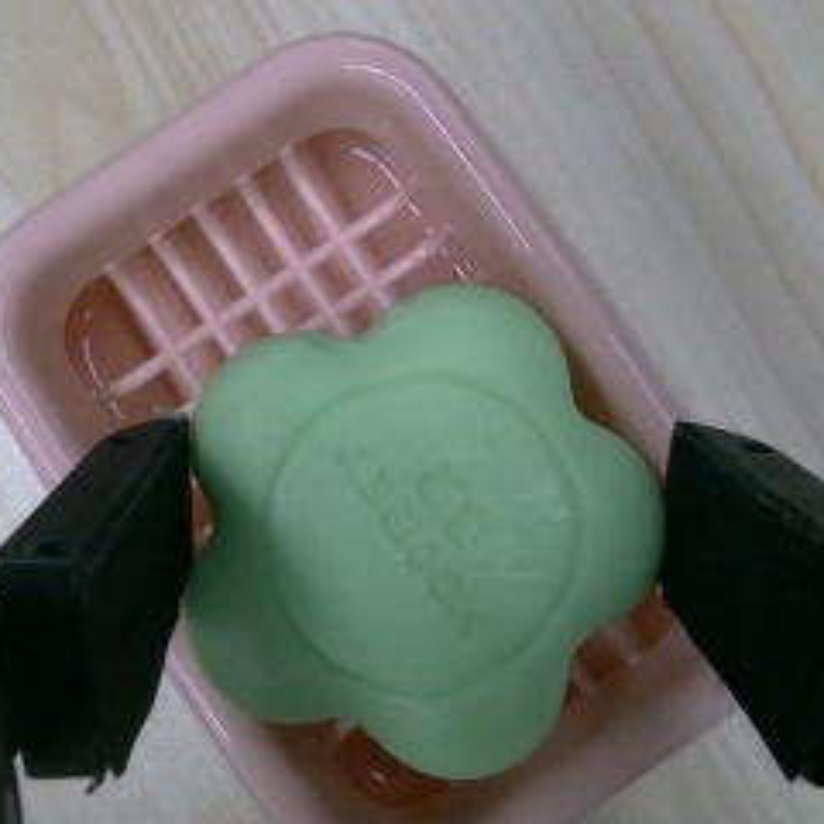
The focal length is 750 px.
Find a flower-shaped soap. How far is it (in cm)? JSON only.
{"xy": [437, 540], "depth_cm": 9.0}
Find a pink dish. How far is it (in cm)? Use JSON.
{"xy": [321, 197], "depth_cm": 12.7}
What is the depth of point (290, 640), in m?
0.09
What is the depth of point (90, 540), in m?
0.07
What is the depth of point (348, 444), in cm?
9.1
